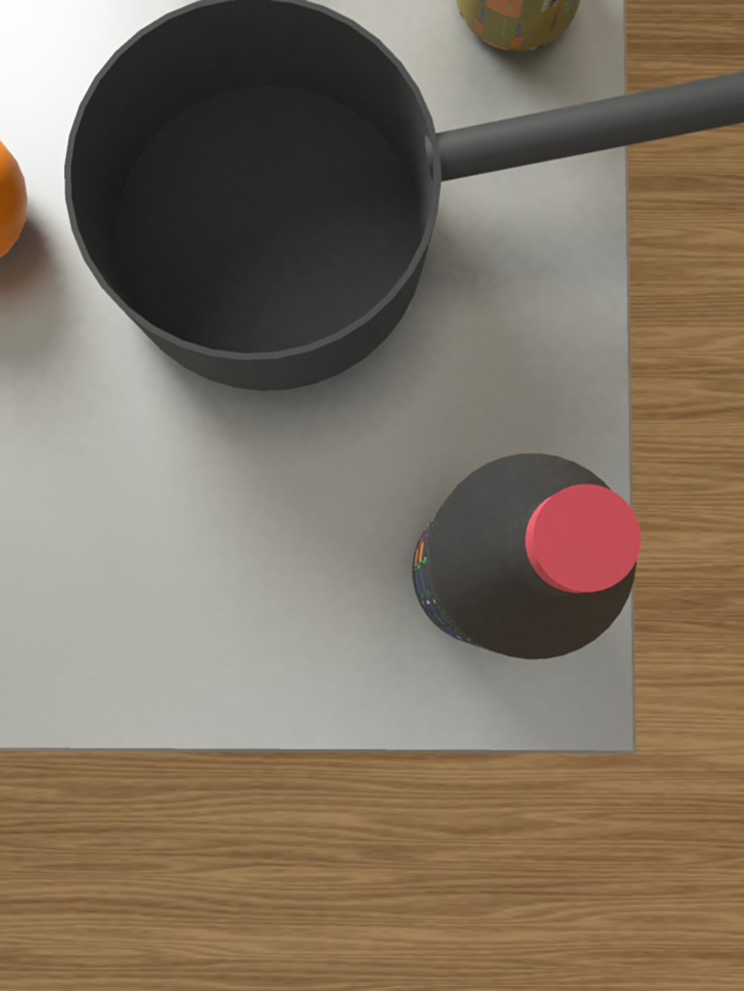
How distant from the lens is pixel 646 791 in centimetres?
124.3

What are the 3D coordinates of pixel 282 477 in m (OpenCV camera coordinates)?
(-0.046, -0.009, 0.660)

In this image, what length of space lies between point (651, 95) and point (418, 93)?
0.338 feet

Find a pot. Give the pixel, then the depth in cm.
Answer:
[295,181], 66.9 cm

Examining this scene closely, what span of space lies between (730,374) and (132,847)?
75.0 cm

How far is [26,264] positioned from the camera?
2.195ft

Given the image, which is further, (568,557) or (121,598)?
(121,598)

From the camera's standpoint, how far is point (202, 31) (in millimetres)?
605

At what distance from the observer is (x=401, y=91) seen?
59.7 cm

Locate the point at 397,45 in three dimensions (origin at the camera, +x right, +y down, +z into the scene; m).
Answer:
(0.014, -0.240, 0.681)

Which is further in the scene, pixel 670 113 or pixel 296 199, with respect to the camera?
pixel 296 199

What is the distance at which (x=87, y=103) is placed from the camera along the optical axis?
57.9cm

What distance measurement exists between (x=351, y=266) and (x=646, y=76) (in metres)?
0.770

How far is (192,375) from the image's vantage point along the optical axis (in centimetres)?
66.4

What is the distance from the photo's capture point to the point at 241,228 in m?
0.667

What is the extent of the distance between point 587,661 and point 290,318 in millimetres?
233

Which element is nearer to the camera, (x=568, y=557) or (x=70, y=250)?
(x=568, y=557)

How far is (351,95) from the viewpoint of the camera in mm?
656
